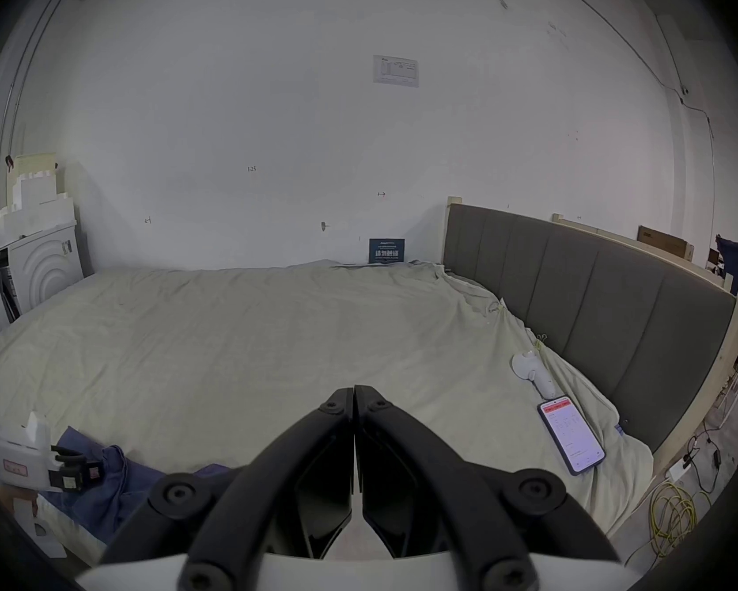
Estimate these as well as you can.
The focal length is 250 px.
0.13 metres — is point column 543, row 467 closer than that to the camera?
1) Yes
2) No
2)
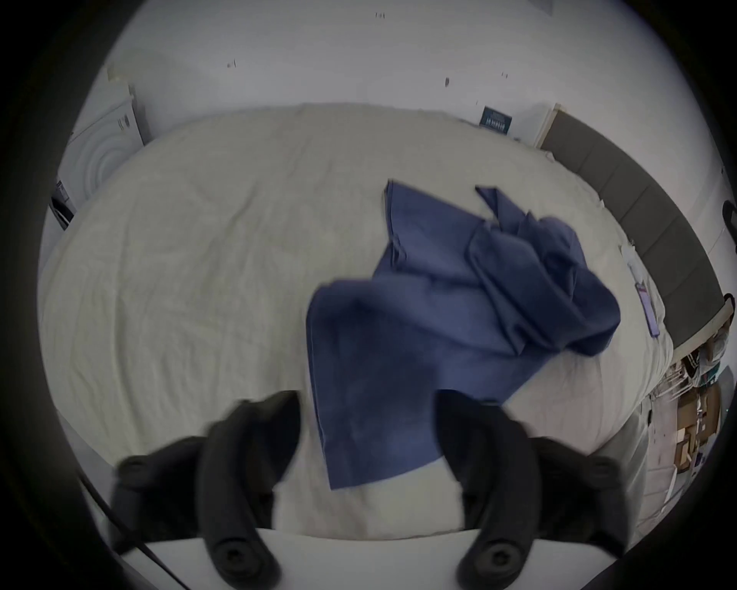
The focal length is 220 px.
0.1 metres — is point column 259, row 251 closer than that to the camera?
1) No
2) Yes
1)
